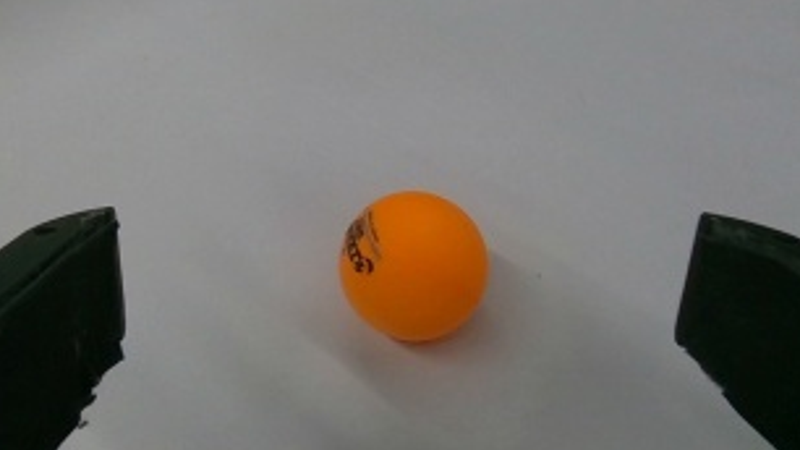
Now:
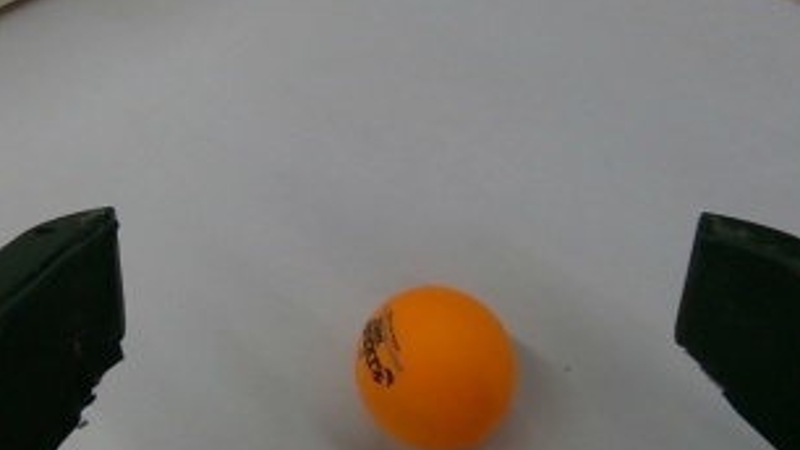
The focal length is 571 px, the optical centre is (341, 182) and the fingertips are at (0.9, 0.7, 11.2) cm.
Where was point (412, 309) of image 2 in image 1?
[392, 209]
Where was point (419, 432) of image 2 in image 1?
[396, 315]
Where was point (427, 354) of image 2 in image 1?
[405, 245]
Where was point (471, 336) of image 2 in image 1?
[449, 233]
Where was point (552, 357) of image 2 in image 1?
[525, 264]
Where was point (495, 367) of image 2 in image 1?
[470, 261]
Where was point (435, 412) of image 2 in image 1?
[412, 296]
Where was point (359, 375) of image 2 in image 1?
[342, 269]
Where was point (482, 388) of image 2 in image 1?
[457, 278]
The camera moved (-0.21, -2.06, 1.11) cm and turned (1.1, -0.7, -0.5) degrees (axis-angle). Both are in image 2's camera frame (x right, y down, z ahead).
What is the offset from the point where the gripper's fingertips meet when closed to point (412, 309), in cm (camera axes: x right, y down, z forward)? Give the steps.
Match in image 1: (392, 209)
Lens distortion: small
With the camera's turn undone = (392, 209) rotated by (-1.1, 0.7, 0.5) degrees = (399, 221)
Disparity in y = 221 - 309 = -88 px
Pixels from centre = 221 - 182 = 39 px
Depth = (focal length * move down - pixels from centre * move ahead) / disparity = (571 * (-2.06) - 39 * 1.11) / (-88) = (-1176.26 - 43.29) / (-88) = -1219.55 / (-88) = 13.9 cm
Right of the camera = (x - centre x) * depth / focal length = (412 - 341) * 13.9 / 571 = 1.7 cm
Down from the camera = (y - centre y) * depth / focal length = (309 - 182) * 13.9 / 571 = 3.1 cm
Offset = (right, down, depth) - fingertips = (1.7, 3.1, 13.9) - (0.9, 0.7, 11.2) = (0.8, 2.4, 2.7) cm
Between the fingers? no
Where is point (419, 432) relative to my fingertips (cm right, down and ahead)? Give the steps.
Match in image 1: (396, 315)
Lens distortion: small
With the camera's turn undone = (396, 315) rotated by (-1.1, 0.7, 0.5) degrees = (402, 327)
Disparity in y = 327 - 432 = -105 px
Pixels from centre = 327 - 182 = 145 px
Depth = (focal length * move down - pixels from centre * move ahead) / disparity = (571 * (-2.06) - 145 * 1.11) / (-105) = (-1176.26 - 160.95) / (-105) = -1337.21 / (-105) = 12.7 cm
Right of the camera = (x - centre x) * depth / focal length = (419 - 341) * 12.7 / 571 = 1.7 cm
Down from the camera = (y - centre y) * depth / focal length = (432 - 182) * 12.7 / 571 = 5.6 cm
Offset = (right, down, depth) - fingertips = (1.7, 5.6, 12.7) - (0.9, 0.7, 11.2) = (0.8, 4.9, 1.5) cm
Between the fingers? no
